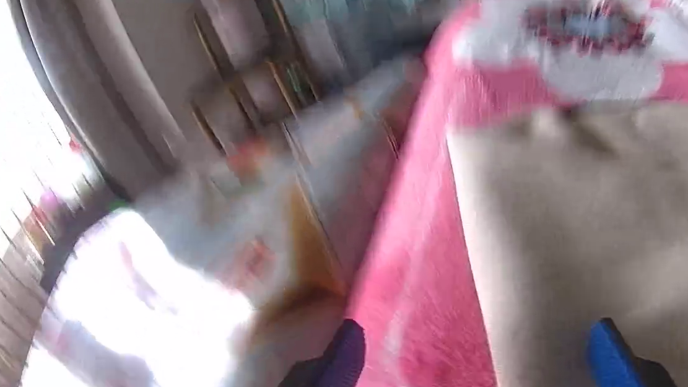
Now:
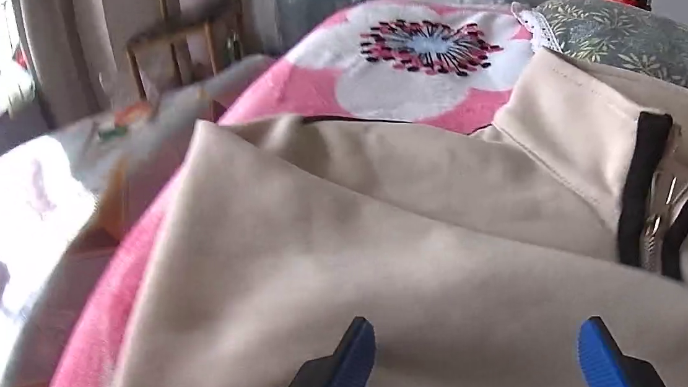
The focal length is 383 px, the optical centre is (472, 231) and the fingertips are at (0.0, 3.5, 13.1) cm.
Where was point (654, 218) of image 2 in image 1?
out of view
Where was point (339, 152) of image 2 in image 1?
[621, 139]
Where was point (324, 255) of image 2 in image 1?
[684, 241]
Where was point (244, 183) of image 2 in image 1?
[567, 186]
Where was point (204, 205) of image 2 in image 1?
[532, 219]
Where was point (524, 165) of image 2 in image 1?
out of view
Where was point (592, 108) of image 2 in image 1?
out of view
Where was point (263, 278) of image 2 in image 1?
[642, 284]
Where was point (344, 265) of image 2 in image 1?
out of view
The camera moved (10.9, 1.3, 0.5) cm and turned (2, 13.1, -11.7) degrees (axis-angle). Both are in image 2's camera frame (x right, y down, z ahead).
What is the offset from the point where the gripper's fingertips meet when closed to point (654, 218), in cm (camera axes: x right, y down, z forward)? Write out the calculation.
Same point in image 1: out of view, so can't triangulate
Depth ≈ 18.0 cm
Right of the camera ≈ 9.3 cm
Down from the camera ≈ -0.7 cm
Offset = (right, down, depth) - fingertips = (9.3, -0.7, 18.0) - (0.0, 3.5, 13.1) = (9.3, -4.2, 4.9) cm
Between the fingers? no
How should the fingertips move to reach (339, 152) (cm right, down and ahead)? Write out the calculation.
Same point in image 1: (621, 139)
Lens distortion: too large to triangulate
Depth ≈ 18.5 cm
Right of the camera ≈ -6.8 cm
Down from the camera ≈ -4.0 cm
Offset = (right, down, depth) - fingertips = (-6.8, -4.0, 18.5) - (0.0, 3.5, 13.1) = (-6.8, -7.5, 5.4) cm
Between the fingers? no
